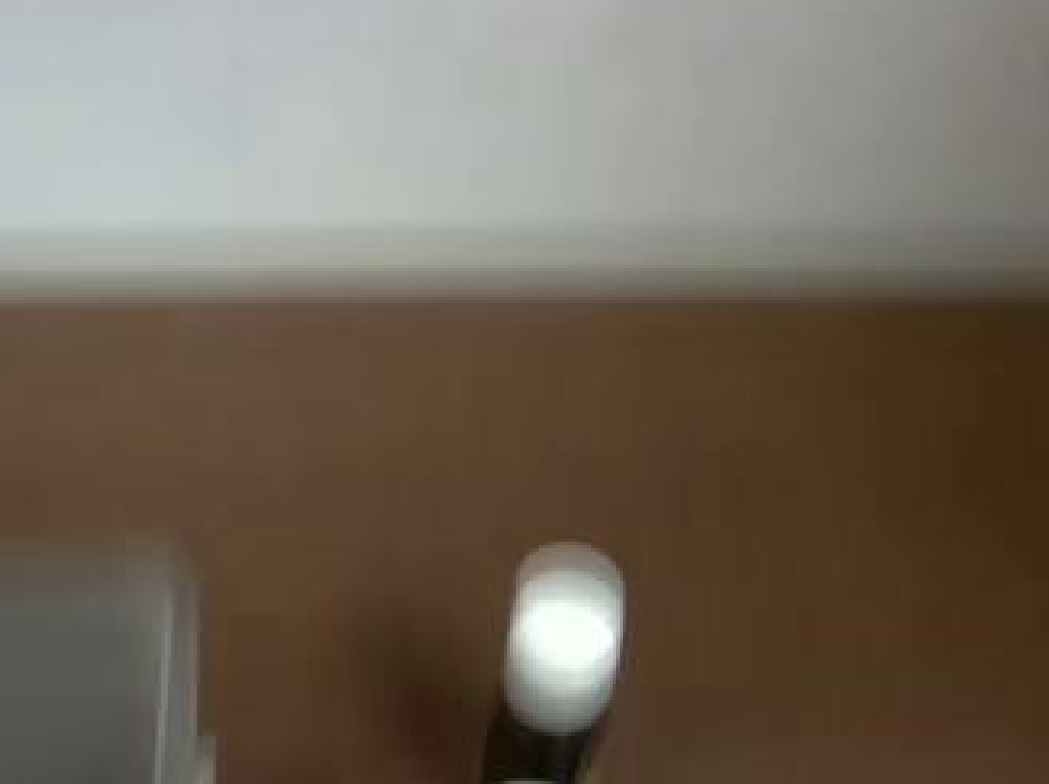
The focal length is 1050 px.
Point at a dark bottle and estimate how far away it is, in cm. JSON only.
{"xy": [566, 601], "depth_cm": 28.5}
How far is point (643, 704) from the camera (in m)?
0.397
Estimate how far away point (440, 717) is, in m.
0.395
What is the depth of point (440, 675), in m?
0.410
